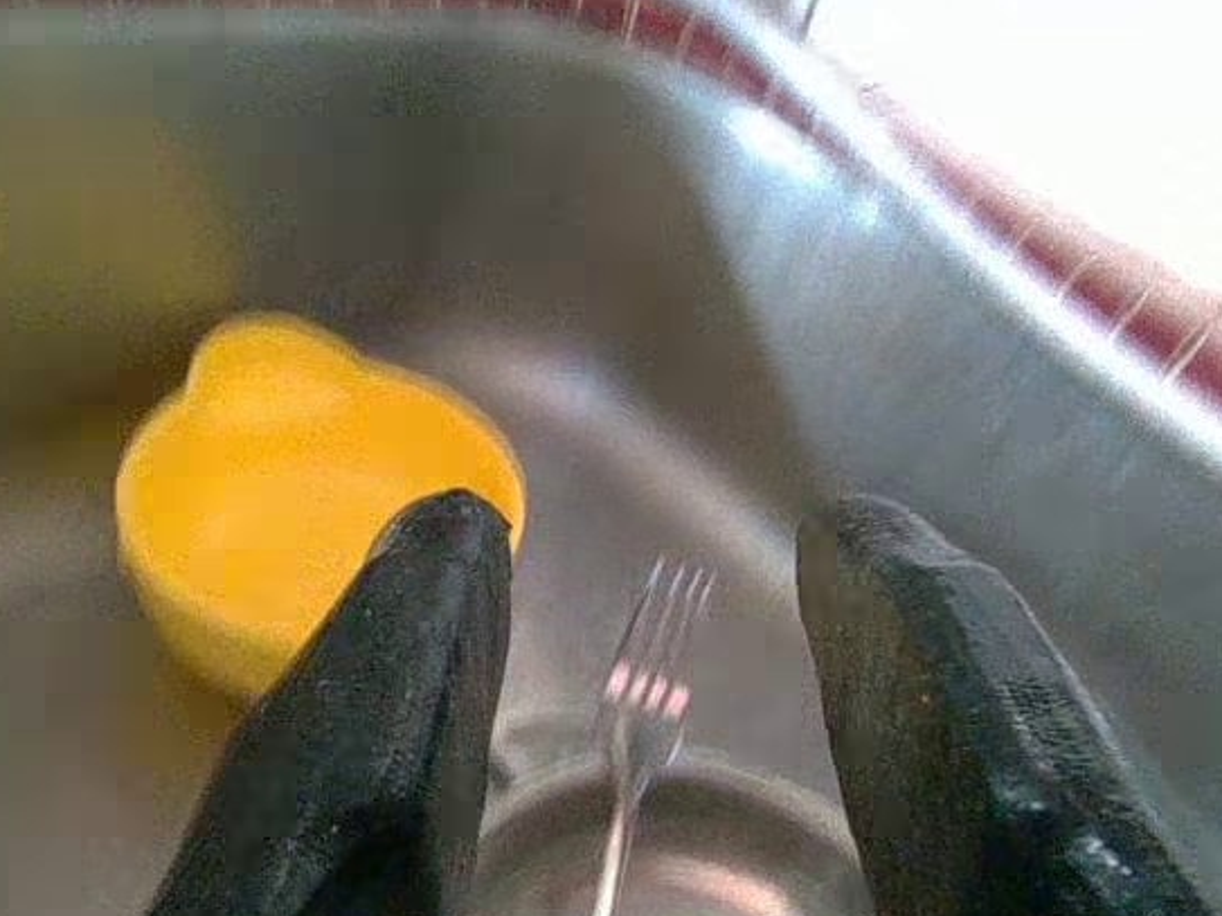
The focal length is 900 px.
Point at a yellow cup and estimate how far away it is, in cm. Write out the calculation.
Location: (282, 489)
Edges: (130, 574), (444, 390)
Size in pixels = √((444 − 130)² + (574 − 390)²) = 364 px
Physical size ≈ 10.5 cm
Distance from the camera = focal length × physical size / size in pixels = 900 × 10.5 / 364 = 26.0 cm
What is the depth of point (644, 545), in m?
0.332
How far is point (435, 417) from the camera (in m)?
0.276
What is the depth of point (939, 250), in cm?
26.9
